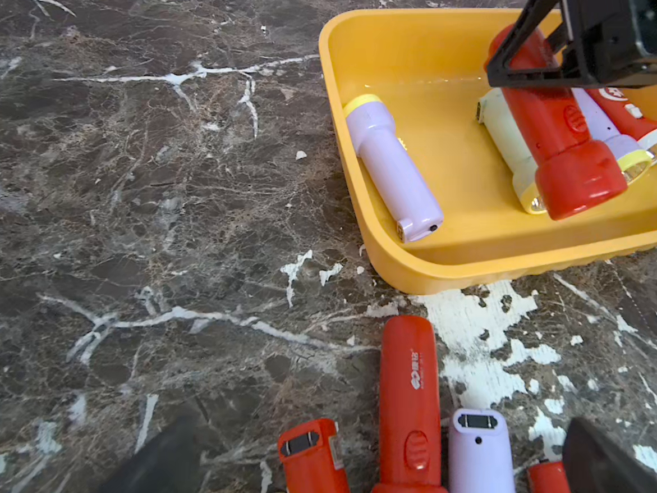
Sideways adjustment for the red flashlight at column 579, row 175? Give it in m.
Right 0.115m.
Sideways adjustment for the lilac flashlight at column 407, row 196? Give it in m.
Right 0.022m.
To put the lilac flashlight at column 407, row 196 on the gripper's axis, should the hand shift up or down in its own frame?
Down.
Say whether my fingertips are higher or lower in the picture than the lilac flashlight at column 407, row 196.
Lower.
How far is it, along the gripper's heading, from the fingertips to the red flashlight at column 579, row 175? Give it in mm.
142mm.
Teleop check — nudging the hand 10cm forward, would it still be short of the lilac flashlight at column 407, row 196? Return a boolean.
True
